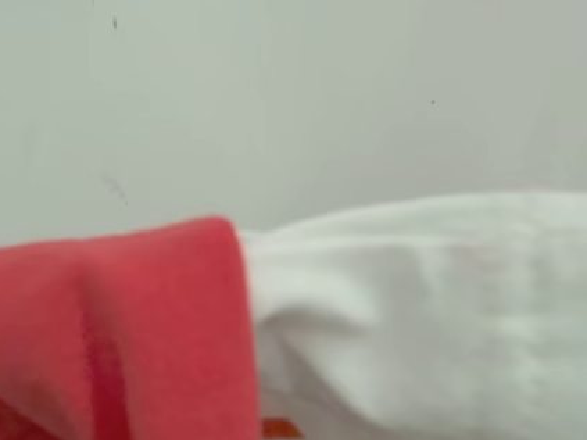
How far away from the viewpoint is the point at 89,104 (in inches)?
26.99

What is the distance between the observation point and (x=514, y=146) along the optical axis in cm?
130.1

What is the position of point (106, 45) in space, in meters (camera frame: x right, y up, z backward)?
(-0.185, 0.174, -0.681)

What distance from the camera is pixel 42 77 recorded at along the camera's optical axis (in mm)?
641

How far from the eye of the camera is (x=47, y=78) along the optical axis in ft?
2.116

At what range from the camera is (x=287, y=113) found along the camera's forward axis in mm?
887

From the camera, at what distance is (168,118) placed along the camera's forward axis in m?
0.762

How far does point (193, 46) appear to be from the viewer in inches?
29.73

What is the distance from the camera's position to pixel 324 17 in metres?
0.879

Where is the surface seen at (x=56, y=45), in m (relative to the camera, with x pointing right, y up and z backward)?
(-0.224, 0.167, -0.642)

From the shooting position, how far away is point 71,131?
0.679 m

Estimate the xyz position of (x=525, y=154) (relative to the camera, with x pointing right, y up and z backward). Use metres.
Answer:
(0.403, 0.109, -1.340)
